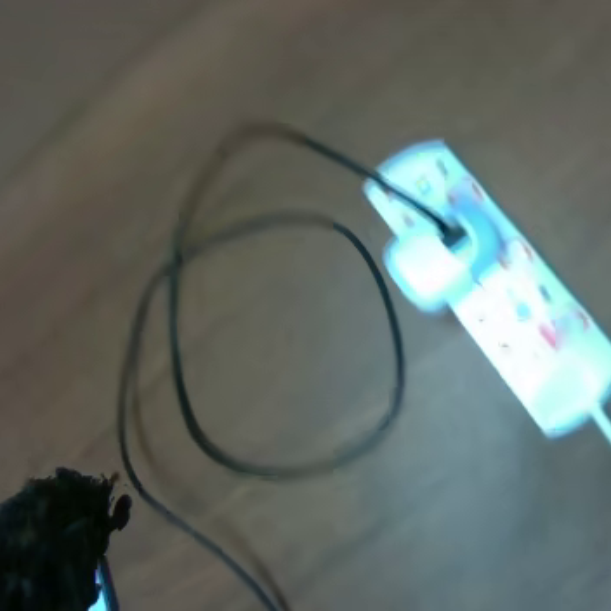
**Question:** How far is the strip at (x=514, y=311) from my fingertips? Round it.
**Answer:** 27 centimeters

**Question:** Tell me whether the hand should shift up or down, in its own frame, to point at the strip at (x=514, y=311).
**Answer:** down

